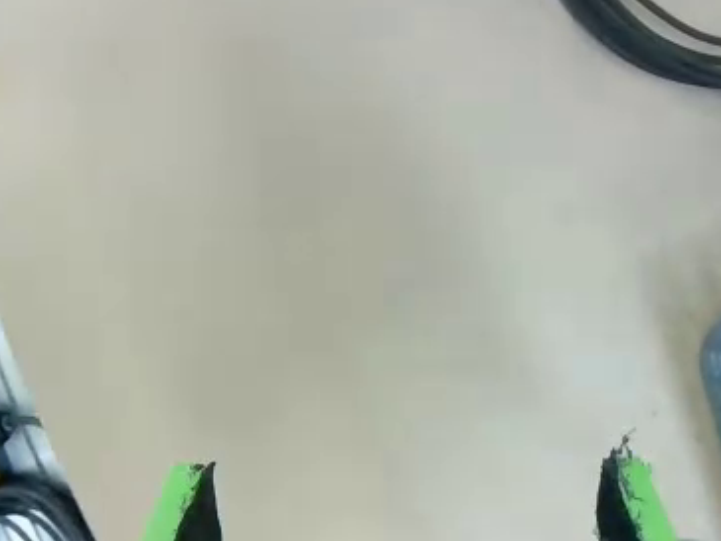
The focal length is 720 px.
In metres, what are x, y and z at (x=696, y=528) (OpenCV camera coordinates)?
(0.160, 0.125, 0.303)

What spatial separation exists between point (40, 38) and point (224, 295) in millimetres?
165

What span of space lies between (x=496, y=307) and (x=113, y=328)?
0.179 metres

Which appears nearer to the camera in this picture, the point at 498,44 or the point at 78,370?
the point at 498,44

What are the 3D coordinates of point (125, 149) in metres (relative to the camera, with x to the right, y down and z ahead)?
(-0.112, -0.057, 0.326)

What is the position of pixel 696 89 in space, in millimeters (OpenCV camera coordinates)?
(155, -85, 301)

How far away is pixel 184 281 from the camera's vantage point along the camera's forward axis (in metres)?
0.324

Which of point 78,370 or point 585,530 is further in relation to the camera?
point 78,370

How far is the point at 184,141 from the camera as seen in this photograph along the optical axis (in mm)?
323

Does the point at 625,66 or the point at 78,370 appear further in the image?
the point at 78,370

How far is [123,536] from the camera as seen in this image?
0.330 meters

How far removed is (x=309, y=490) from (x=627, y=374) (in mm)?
155

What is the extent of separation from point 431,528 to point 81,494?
0.573 ft

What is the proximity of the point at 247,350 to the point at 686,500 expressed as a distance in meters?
0.219

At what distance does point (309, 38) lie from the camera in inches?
12.47

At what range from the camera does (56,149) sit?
12.96 inches

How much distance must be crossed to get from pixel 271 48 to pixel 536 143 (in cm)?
12.8

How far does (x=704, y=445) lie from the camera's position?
0.992ft

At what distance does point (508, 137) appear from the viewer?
1.015 feet

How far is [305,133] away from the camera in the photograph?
1.042 ft

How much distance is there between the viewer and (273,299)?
0.320 metres
